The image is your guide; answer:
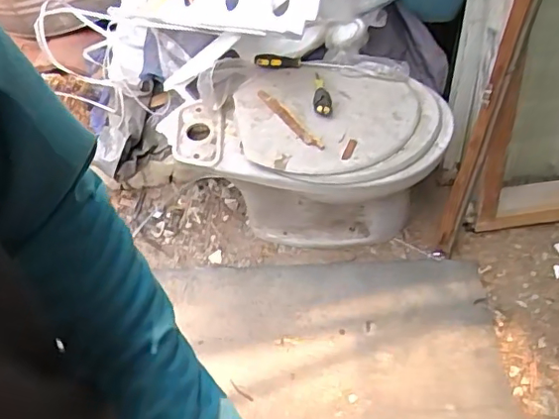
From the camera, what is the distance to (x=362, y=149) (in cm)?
118.6

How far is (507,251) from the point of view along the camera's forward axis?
1518mm

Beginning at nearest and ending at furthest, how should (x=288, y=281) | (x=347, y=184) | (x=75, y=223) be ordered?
(x=75, y=223) → (x=347, y=184) → (x=288, y=281)

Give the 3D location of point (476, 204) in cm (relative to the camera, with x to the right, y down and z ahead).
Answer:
(49.7, -1.3, 142.5)

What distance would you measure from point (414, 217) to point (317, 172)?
49.9 centimetres

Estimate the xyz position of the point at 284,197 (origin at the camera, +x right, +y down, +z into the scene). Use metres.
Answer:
(0.014, -0.031, 1.452)

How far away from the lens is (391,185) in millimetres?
1216

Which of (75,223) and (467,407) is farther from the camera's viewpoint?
(467,407)

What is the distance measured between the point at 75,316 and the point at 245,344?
1.000 meters

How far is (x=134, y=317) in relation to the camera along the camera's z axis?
0.371 metres

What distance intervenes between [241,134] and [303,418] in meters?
0.633

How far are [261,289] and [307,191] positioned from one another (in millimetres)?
343

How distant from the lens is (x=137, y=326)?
1.216 ft

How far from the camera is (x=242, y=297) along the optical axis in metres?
1.403

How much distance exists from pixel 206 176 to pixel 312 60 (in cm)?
50.0

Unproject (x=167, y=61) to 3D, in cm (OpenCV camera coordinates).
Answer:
(-27.2, -36.0, 135.6)

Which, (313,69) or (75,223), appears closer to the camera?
(75,223)

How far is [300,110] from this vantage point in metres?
1.238

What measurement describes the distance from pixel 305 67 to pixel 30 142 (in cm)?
111.2

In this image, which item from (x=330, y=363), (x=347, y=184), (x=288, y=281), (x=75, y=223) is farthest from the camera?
(x=288, y=281)

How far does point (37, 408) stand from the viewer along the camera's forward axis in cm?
28.5

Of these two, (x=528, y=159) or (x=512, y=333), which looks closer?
(x=512, y=333)

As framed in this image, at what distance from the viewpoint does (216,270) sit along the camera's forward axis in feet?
4.798
